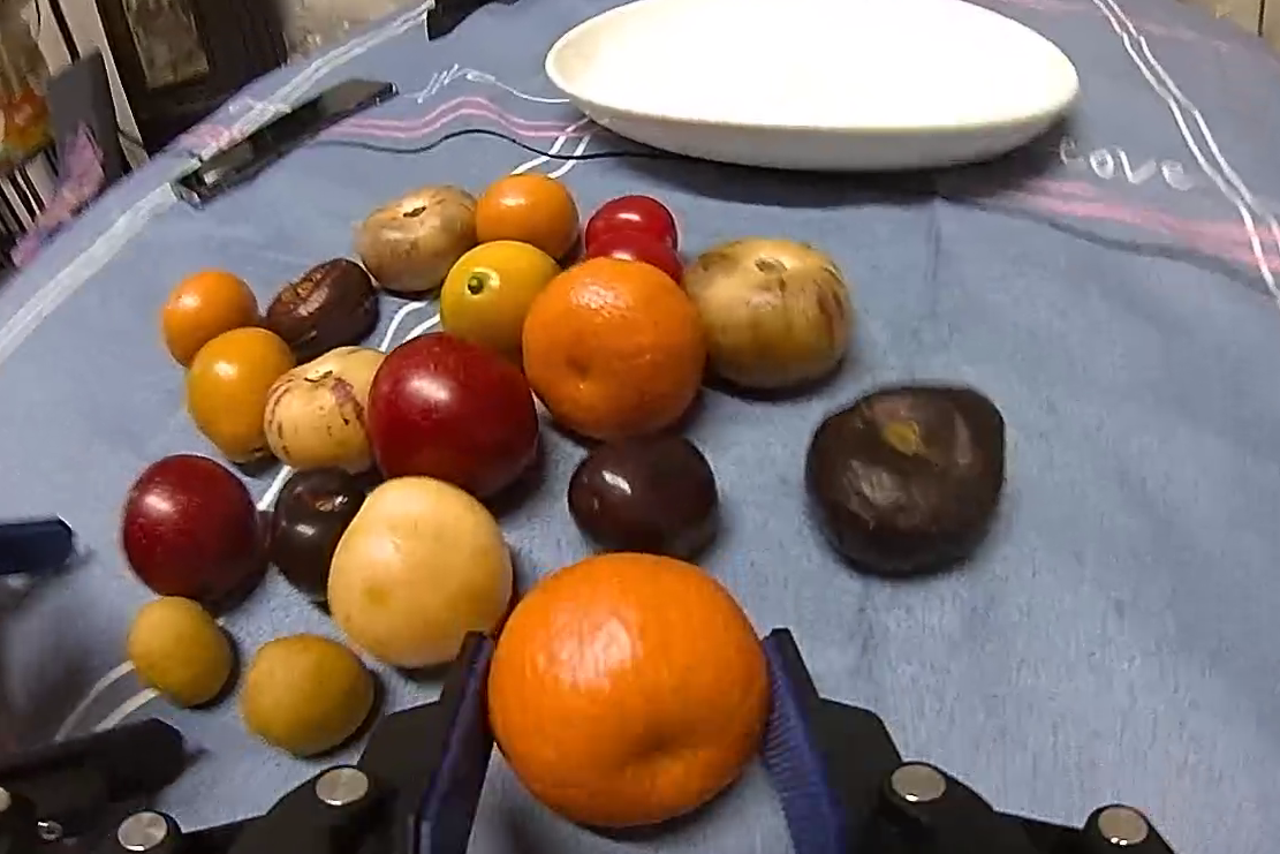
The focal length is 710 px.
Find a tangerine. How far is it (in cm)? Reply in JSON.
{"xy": [627, 673], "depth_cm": 9.5}
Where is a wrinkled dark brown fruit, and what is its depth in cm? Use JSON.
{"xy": [902, 475], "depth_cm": 13.5}
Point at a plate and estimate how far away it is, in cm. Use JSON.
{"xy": [793, 75], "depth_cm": 31.7}
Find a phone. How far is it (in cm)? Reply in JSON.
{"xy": [217, 173], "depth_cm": 36.8}
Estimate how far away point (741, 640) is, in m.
0.10
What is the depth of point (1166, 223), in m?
0.20
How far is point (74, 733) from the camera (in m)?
0.13
